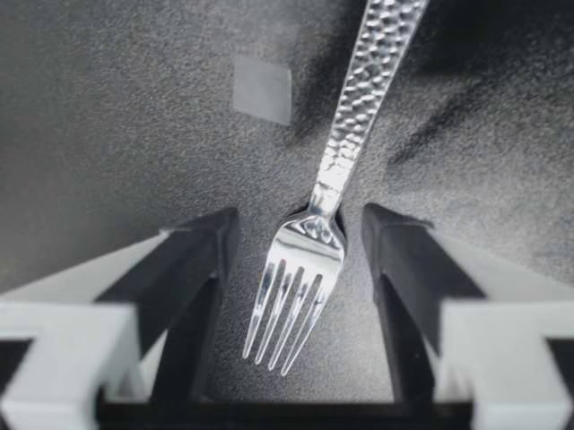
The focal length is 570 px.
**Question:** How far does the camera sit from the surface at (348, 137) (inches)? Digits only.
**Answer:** 5.7

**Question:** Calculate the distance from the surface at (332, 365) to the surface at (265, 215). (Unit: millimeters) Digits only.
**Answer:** 75

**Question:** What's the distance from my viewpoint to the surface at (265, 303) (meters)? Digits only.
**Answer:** 0.207

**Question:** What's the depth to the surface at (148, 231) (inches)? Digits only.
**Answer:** 8.4

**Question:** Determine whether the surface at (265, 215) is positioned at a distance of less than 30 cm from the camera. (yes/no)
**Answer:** Yes

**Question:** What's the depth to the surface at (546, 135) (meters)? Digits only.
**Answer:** 0.131

